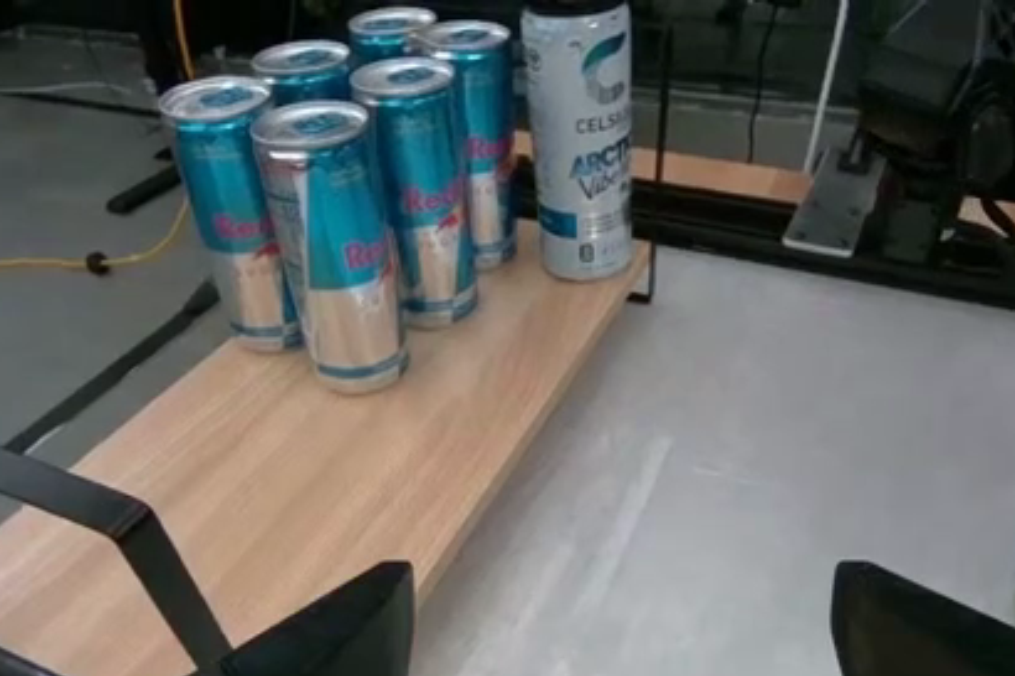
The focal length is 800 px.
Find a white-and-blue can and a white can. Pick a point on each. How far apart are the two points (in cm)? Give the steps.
White-and-blue can: pixel (209, 107), depth ≈ 36.3 cm
White can: pixel (578, 219), depth ≈ 46.4 cm
Offset in the image plane ≈ 17.4 cm
Depth offset = 46.4 − 36.3 = 10.1 cm
Straight-line distance = √(offset in the image plane² + depth offset²) = √(17.4² + 10.1²) = 20.1 cm
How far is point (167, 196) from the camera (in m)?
2.704
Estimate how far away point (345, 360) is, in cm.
40.0
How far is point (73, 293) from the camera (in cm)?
225.9
